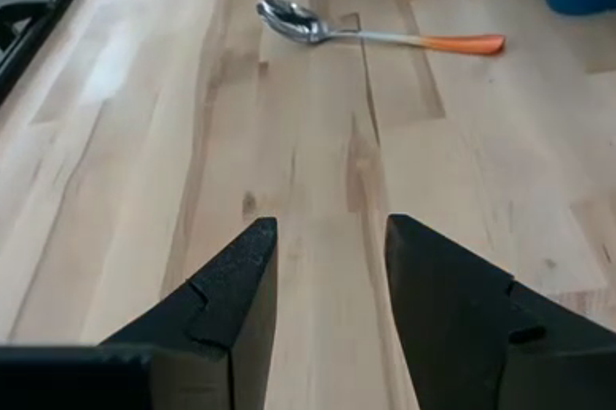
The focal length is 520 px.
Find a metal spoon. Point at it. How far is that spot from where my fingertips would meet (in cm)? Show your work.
Where the fingertips would meet: at (332, 237), depth ≈ 11.0 cm
Metal spoon: at (292, 21), depth ≈ 43.2 cm
Forward = object depth - fingertip depth = 43.2 - 11.0 = 32.2 cm
Right of the fingertips ≈ -0.4 cm
Down from the fingertips ≈ -12.6 cm
Distance = sqrt(forward^2 + right^2 + down^2) = sqrt(32.2^2 + (-0.4)^2 + (-12.6)^2) = 34.6 cm
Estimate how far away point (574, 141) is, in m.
0.28
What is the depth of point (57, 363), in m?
0.04
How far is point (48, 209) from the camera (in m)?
0.37
